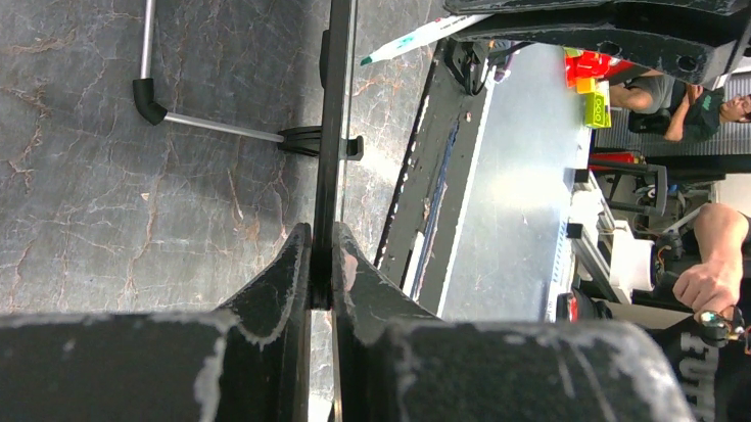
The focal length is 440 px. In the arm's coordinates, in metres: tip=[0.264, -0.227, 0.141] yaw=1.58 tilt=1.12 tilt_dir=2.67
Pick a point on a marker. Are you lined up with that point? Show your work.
Marker: at (451, 24)
Where the gripper would land if lowered vertically: (154, 220)
Error right in the picture ≈ 0.109 m
Error up in the picture ≈ 0.105 m
Picture right, in the arm's axes = (cos(yaw), sin(yaw)) = (cos(1.58), sin(1.58)) = (-0.009, 1.000)
Picture up, in the arm's axes = (-sin(yaw), cos(yaw)) = (-1.000, -0.009)
Move = error right · picture right + error up · picture up = 0.109 · (-0.009, 1.000) + 0.105 · (-1.000, -0.009) = (-0.106, 0.108) m
Goal = tip + move = (0.264, -0.227) + (-0.106, 0.108) = (0.158, -0.119) m
Distance to move = √((-0.106)² + 0.108²) = 0.151 m
Lined up (within 0.02 m)? 0.151 ≥ 0.02, so no
